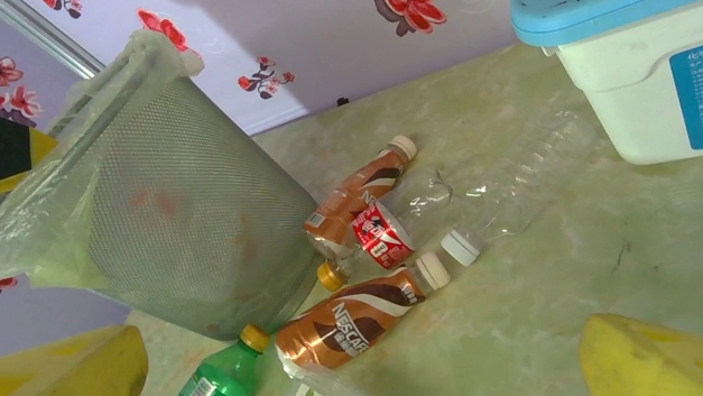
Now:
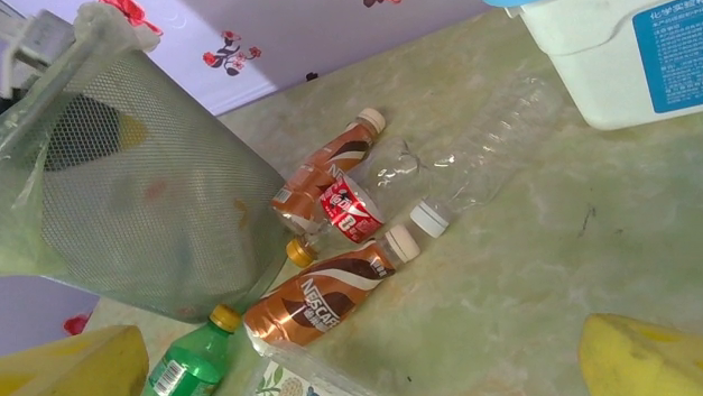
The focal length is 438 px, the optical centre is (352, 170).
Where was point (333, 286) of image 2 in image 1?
[364, 311]
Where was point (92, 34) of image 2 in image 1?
[145, 62]
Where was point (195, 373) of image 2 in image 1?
[224, 391]
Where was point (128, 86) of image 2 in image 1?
[175, 112]
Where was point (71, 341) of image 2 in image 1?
on the gripper
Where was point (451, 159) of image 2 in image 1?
[483, 189]
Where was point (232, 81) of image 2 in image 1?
[265, 104]
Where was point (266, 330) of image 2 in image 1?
[296, 352]
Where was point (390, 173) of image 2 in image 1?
[423, 201]
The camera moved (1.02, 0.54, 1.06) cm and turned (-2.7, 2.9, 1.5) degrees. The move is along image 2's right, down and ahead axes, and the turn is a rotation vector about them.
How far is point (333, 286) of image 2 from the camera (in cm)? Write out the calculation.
In image 1: (364, 311)
Lens distortion: small
With the camera's turn undone = (364, 311) rotated by (2.7, -2.9, -1.5) degrees = (345, 288)
Disparity in x = 345 - 333 = 12 px
Pixels from centre = 345 - 352 = -7 px
Depth = (focal length × move right - pixels from centre × move ahead) / disparity = (438 × 1.02 - (-7) × 1.06) / 12 = (446.76 - (-7.42)) / 12 = 454.18 / 12 = 37.8 cm
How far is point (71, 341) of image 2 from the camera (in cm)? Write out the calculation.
In image 1: it moves with the camera, so can't triangulate
Depth ≈ 8.4 cm
